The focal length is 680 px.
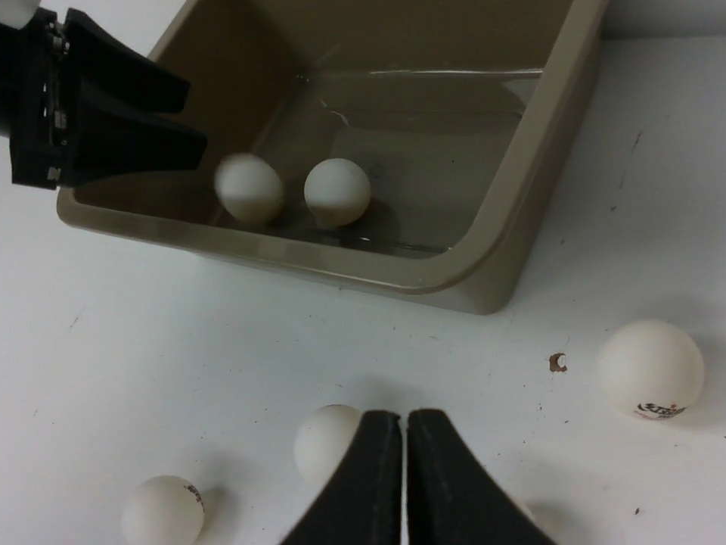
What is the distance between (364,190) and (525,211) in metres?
0.127

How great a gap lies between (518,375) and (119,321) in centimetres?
29.6

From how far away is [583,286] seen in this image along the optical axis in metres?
0.334

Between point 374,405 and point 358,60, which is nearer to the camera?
point 374,405

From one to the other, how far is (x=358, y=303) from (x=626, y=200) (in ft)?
0.508

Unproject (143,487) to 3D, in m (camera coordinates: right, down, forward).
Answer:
(-0.113, 0.111, 0.357)

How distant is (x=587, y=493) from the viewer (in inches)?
11.16

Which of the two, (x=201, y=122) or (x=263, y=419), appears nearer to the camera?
(x=263, y=419)

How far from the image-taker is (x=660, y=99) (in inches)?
14.66

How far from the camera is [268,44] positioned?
52.6 centimetres

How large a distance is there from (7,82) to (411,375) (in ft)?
0.789

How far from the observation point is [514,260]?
326 mm

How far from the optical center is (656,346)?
0.867 feet

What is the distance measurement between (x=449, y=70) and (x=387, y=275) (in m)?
0.241

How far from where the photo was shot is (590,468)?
28.8 centimetres

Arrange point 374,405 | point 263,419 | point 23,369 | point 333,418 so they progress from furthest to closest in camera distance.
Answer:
point 23,369, point 263,419, point 374,405, point 333,418

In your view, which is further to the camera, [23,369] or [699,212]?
[23,369]

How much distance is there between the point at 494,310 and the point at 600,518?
0.108m

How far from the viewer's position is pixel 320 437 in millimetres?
320

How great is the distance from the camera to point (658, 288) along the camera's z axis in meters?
0.316

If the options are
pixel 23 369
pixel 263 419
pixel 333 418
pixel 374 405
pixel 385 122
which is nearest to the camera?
pixel 333 418

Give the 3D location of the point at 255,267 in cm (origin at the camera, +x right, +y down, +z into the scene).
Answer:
(-7.1, -0.3, 45.4)

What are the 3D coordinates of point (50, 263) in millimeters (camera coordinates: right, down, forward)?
(-256, -7, 571)
